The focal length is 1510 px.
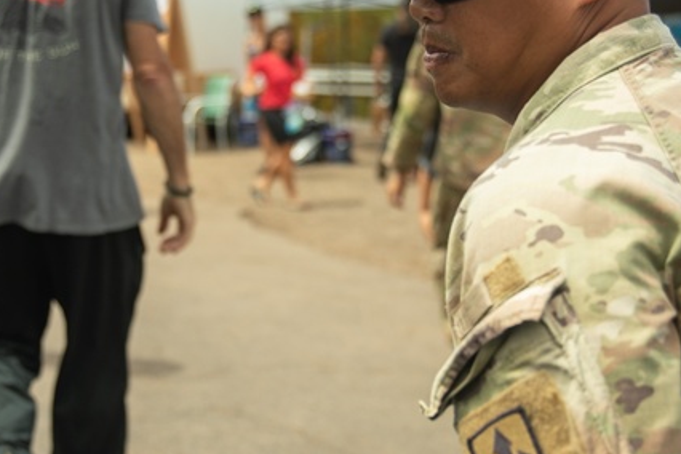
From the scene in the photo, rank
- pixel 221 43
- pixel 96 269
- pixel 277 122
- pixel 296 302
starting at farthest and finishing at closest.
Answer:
pixel 221 43, pixel 277 122, pixel 296 302, pixel 96 269

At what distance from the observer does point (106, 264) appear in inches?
183

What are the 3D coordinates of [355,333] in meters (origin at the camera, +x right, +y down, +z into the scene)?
(0.09, 0.62, 8.71)

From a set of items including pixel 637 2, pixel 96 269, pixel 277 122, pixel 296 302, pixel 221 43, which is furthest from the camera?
pixel 221 43

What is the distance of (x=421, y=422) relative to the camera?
664cm

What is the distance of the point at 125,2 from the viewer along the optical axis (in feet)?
15.2

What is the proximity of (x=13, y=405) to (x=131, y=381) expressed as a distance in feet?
9.40

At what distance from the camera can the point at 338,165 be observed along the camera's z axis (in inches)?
775

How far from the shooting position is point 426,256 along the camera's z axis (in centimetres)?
1170

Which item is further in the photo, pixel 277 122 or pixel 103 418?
pixel 277 122

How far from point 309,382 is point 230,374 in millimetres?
413

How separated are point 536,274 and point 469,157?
471 cm

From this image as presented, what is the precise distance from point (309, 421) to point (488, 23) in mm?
4983

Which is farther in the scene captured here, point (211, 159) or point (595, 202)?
point (211, 159)

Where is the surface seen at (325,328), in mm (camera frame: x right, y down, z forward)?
(-90, 595, 8816)

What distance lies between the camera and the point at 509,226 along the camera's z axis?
1.57m

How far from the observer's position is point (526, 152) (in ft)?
5.45

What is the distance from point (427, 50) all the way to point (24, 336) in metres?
2.98

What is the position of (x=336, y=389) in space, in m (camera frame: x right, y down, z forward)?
(-0.02, 0.79, 7.30)

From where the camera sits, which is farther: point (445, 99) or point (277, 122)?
point (277, 122)

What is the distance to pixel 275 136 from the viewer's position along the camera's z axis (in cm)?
1493

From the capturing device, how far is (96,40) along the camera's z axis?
15.0 ft

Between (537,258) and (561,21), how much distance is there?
40cm
